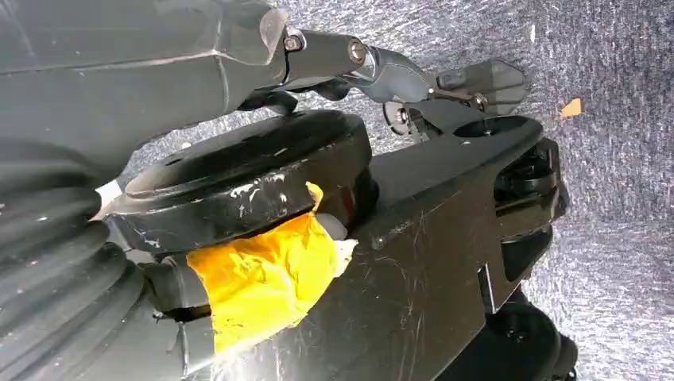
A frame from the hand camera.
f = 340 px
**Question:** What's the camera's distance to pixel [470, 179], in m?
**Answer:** 0.153 m

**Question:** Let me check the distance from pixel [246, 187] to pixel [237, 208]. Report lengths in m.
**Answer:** 0.007 m

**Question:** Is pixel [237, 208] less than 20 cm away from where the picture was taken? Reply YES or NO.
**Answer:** YES

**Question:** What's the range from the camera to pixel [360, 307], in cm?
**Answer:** 12.7 cm

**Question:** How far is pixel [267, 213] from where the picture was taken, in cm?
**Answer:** 10.6 cm

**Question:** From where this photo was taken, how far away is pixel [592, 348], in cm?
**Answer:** 60.2 cm

